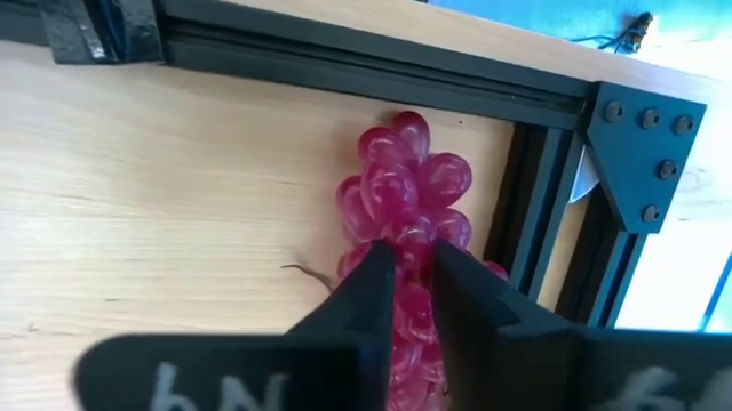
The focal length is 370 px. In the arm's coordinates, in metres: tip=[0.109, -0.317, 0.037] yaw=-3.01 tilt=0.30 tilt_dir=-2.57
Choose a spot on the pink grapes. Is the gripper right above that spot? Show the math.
Pink grapes: at (403, 217)
Going straight down, the gripper lands at: (400, 269)
Error right in the image ≈ 0.003 m
Error up in the image ≈ 0.014 m
Image right, in the arm's axes = (cos(yaw), sin(yaw)) = (cos(-3.01), sin(-3.01)) = (-0.991, -0.131)
Image up, in the arm's axes = (-sin(yaw), cos(yaw)) = (0.131, -0.991)
Move = error right × image right + error up × image up = 0.003 × (-0.991, -0.131) + 0.014 × (0.131, -0.991) = (-0.001, -0.014) m
Goal = tip + move = (0.109, -0.317) + (-0.001, -0.014) = (0.108, -0.331) m
Distance to move = √((-0.001)² + (-0.014)²) = 0.014 m
Lined up (within 0.02 m)? 0.014 < 0.02, so yes
